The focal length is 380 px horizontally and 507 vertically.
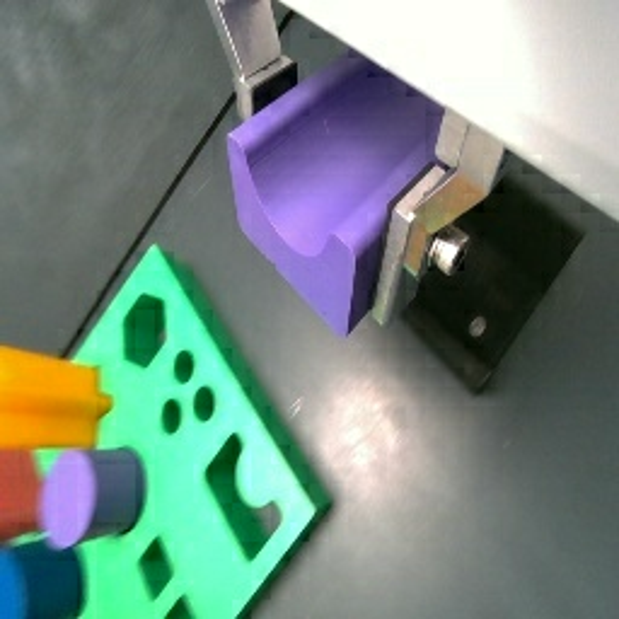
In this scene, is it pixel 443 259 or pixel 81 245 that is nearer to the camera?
pixel 443 259

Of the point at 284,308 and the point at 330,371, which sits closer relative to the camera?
the point at 330,371

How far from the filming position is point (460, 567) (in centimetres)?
26.6

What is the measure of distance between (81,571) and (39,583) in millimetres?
33

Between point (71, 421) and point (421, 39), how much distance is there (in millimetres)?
335

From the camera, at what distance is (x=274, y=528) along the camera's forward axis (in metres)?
0.313

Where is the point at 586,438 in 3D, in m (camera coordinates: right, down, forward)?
(0.193, 0.065, 0.255)

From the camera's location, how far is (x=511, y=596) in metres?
0.253

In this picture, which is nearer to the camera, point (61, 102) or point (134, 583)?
point (134, 583)

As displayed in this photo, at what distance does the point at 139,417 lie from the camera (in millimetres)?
320

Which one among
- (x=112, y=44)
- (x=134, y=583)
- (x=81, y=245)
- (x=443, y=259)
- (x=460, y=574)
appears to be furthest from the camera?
(x=81, y=245)

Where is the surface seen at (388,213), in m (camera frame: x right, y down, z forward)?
(0.027, -0.023, 0.121)

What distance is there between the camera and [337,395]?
1.042 ft

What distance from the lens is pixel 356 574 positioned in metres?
0.288

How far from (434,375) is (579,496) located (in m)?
0.109

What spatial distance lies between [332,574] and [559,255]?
24.1 cm

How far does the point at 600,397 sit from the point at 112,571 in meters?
0.378

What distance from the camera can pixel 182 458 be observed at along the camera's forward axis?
0.299 meters

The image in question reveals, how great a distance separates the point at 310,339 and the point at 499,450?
0.522 ft

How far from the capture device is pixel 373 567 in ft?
0.933

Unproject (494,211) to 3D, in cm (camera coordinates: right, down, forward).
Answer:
(14.4, -5.6, 28.1)

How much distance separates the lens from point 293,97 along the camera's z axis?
0.145 metres

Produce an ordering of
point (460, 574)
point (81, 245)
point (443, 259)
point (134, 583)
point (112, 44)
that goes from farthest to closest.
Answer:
1. point (81, 245)
2. point (112, 44)
3. point (134, 583)
4. point (460, 574)
5. point (443, 259)
